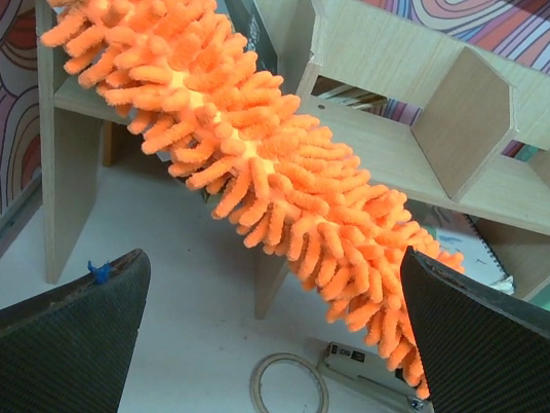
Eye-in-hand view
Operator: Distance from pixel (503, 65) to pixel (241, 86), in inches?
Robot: 14.6in
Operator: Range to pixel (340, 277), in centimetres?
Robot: 21.7cm
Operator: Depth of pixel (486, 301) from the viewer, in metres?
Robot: 0.092m
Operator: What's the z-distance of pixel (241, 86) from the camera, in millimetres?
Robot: 214mm
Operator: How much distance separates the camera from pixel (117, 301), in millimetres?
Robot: 119mm
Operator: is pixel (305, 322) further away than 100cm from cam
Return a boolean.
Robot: False
